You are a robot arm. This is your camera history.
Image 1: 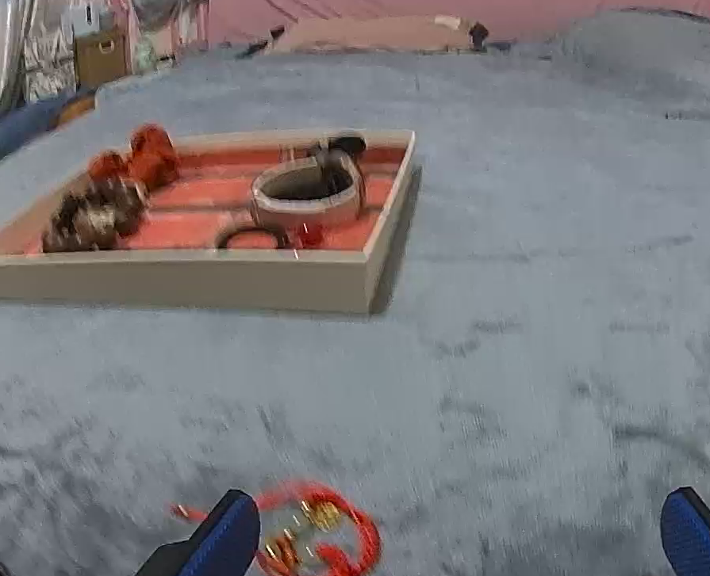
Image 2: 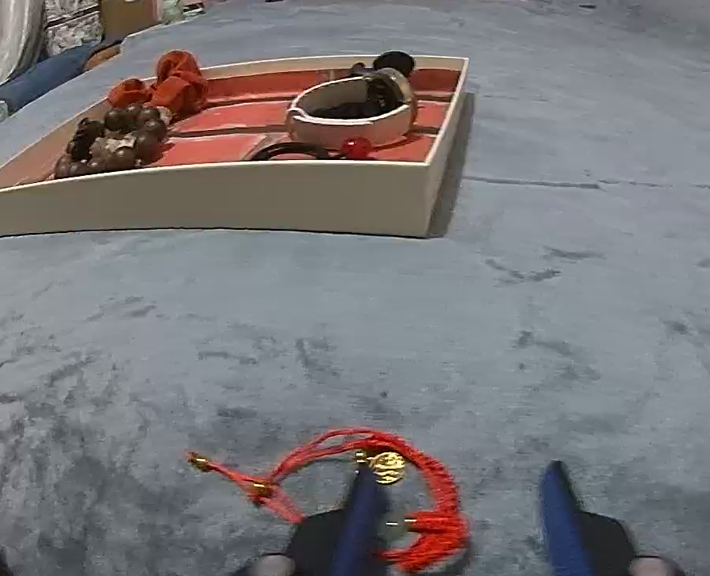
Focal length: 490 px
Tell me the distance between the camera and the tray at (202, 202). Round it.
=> 0.22 meters
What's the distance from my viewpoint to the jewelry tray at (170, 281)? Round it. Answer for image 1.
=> 0.25 meters
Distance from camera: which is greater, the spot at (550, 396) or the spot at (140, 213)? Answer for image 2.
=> the spot at (140, 213)
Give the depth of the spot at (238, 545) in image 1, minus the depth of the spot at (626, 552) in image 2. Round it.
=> 0.03 meters
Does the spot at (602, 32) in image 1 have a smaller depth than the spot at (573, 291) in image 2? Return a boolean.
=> false
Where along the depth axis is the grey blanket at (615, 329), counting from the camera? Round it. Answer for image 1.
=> 0.22 meters
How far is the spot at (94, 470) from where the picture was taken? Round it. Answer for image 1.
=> 0.17 meters
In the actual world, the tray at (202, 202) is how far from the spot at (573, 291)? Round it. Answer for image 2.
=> 0.17 meters
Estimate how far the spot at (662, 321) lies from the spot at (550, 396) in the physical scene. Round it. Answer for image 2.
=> 0.06 meters
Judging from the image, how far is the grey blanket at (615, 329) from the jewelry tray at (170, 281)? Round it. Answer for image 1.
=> 0.23 meters
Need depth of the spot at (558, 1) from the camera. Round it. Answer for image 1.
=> 1.47 meters
